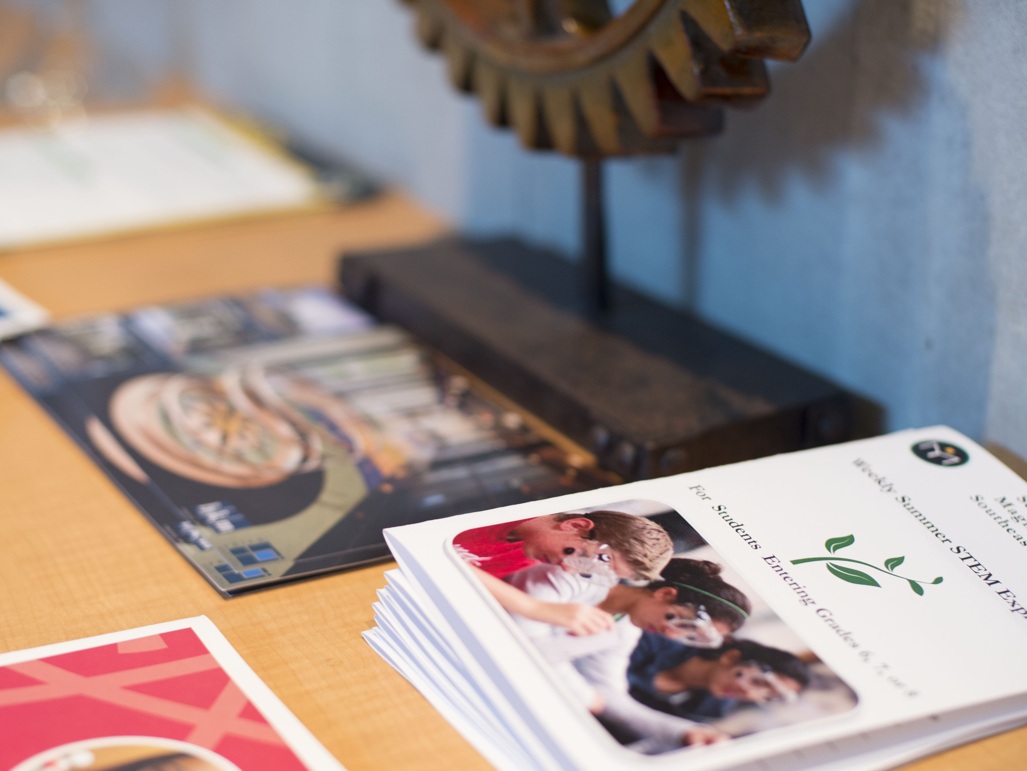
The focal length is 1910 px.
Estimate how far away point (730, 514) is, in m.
0.614
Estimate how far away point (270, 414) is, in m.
0.734
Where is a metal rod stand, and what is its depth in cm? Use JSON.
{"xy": [594, 239], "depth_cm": 77.8}
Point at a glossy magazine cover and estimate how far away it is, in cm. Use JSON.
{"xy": [280, 431], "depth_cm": 72.0}
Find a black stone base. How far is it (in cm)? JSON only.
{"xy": [603, 362], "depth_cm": 73.4}
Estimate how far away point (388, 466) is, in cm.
69.7
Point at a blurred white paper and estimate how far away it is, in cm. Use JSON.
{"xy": [77, 181], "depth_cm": 101.8}
